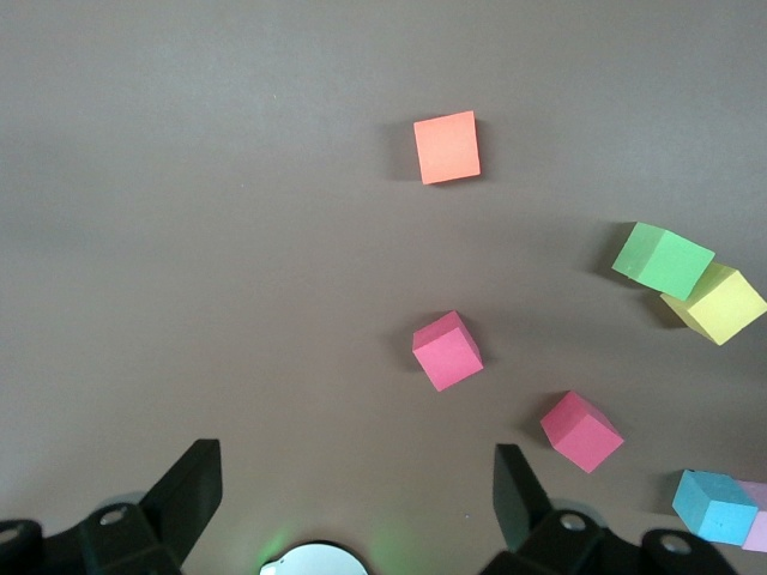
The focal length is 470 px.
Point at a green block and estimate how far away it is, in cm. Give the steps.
Position in the image: (662, 260)
Edge pixels: (651, 287), (675, 235)
Apparent span = sqrt((675 - 651)**2 + (287 - 235)**2) = 57 px
Actual span ~ 5.8 cm
Depth = focal length * actual span / apparent span = 470 * 5.8 / 57 = 47.8 cm
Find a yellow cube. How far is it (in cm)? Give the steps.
Position in the image: (723, 304)
Edge pixels: (699, 280), (738, 332)
Apparent span = sqrt((738 - 699)**2 + (332 - 280)**2) = 65 px
Actual span ~ 6.9 cm
Depth = focal length * actual span / apparent span = 470 * 6.9 / 65 = 49.9 cm
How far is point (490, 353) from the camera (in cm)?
59.1
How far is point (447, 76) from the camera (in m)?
0.501
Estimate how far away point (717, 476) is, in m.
0.615
